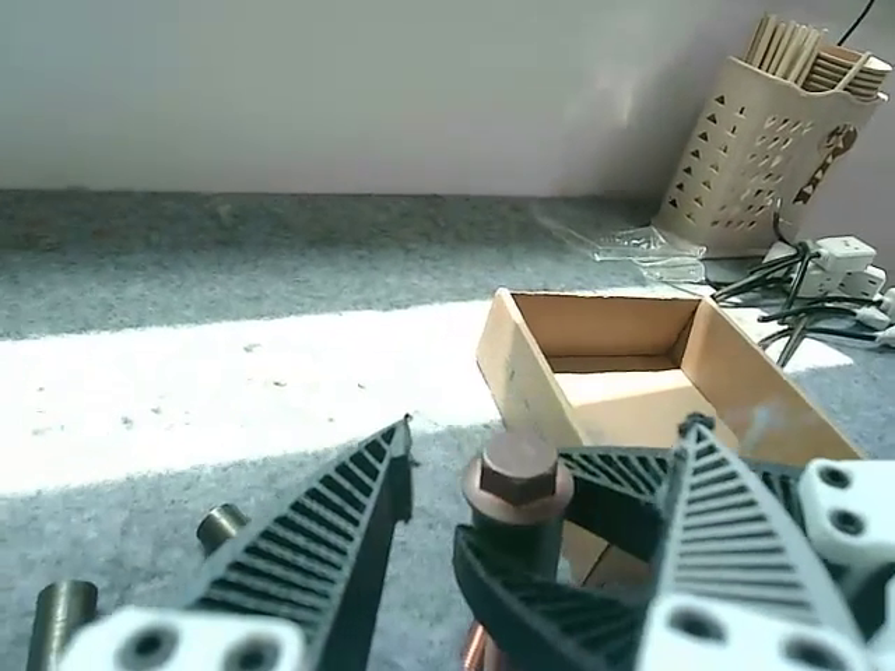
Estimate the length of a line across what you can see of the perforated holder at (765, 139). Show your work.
True size: about 15.1 cm
Edge pixels: (722, 256), (801, 89)
Apparent size = sqrt((801 - 722)^2 + (256 - 89)^2) = 185 px
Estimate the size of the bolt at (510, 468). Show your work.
True size: about 1.4 cm
Edge pixels: (482, 467), (556, 472)
Apparent size = sqrt((556 - 482)^2 + (472 - 467)^2) = 74 px
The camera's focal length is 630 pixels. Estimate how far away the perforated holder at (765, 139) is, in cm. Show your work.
Depth = focal length * true size / apparent size = 630 * 15.1 / 185 = 51.4 cm
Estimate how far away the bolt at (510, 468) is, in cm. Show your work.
Depth = focal length * true size / apparent size = 630 * 1.4 / 74 = 11.9 cm
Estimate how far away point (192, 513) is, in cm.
25.6
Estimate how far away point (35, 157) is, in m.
0.399
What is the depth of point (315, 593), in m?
0.085
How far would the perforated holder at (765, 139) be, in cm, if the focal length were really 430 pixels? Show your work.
Depth = focal length * true size / apparent size = 430 * 15.1 / 185 = 35.1 cm
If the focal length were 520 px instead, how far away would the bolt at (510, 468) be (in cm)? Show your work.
Depth = focal length * true size / apparent size = 520 * 1.4 / 74 = 9.8 cm
